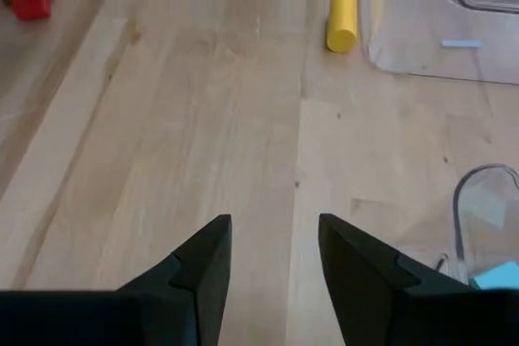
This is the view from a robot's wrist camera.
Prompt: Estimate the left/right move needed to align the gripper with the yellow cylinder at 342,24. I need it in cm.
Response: 8.8 centimetres right

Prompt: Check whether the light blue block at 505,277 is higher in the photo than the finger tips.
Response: no

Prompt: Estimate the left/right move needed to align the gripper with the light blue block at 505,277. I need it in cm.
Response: 16.7 centimetres right

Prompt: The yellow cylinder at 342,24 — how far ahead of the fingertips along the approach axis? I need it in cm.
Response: 25.4 centimetres

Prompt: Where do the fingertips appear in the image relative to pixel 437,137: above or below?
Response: below

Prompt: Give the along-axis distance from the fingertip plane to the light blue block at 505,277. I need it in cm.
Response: 7.8 centimetres

